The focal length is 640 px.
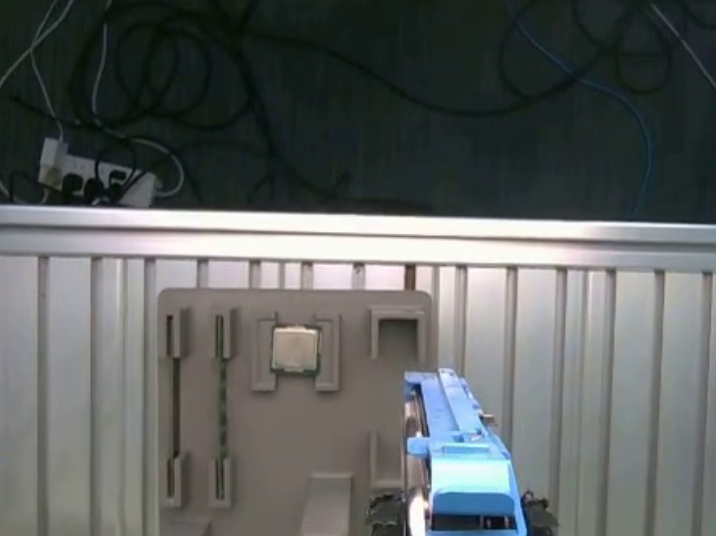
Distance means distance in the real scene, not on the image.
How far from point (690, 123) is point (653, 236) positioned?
1.00m

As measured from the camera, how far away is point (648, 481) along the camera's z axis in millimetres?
493

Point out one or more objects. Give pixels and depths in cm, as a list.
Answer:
- square chip [296, 349]: 47.8 cm
- ribbed aluminium worktop [666, 381]: 49.2 cm
- matte grey fixture tray [238, 460]: 48.9 cm
- disk [459, 485]: 13.2 cm

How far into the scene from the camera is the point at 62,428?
0.50 metres

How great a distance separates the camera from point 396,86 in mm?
1327

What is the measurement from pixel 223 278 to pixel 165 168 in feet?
2.99

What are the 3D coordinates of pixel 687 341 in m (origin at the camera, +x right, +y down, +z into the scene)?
(0.265, 0.059, 0.492)

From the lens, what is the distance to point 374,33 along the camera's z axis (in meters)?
1.33

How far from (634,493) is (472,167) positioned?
0.92 metres

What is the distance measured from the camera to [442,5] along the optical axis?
52.09 inches

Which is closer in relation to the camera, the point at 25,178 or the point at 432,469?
the point at 432,469

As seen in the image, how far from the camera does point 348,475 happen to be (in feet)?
1.60

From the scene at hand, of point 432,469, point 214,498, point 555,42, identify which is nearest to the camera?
point 432,469

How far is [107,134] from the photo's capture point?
52.80 inches

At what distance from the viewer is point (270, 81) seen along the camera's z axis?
1.33m

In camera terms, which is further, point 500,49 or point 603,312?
point 500,49

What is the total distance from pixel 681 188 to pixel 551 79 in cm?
36.2

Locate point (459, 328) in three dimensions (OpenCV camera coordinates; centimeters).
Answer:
(8.0, 4.8, 49.6)
